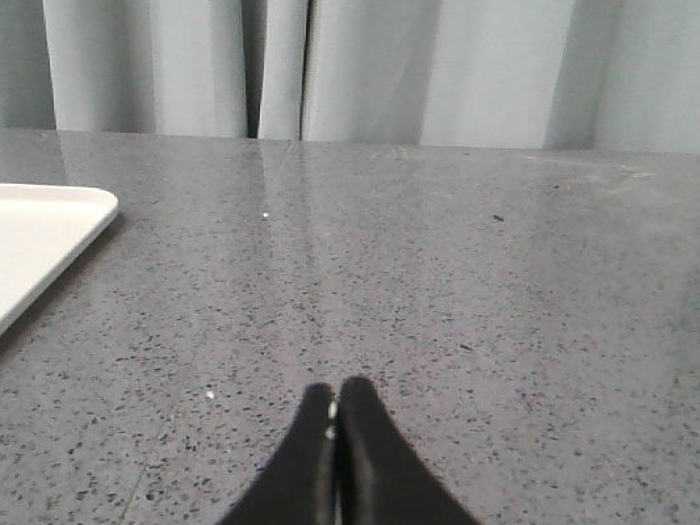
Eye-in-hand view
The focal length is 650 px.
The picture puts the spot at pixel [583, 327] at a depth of 13 in.
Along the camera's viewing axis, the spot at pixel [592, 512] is 9 in out.
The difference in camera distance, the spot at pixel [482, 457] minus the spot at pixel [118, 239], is -6 in.
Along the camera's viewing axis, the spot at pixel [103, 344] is 11 in out.
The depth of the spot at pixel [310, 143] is 24 in.
